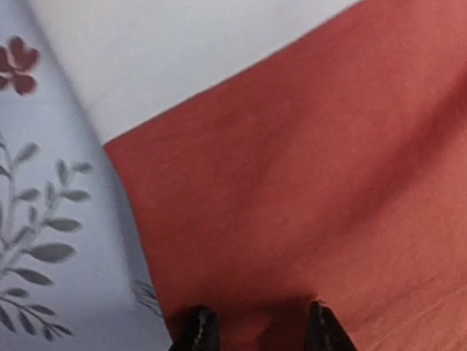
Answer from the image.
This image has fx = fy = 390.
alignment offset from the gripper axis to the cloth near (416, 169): 4.0 cm right, 3.5 cm up.
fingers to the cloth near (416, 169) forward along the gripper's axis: 2.0 cm.
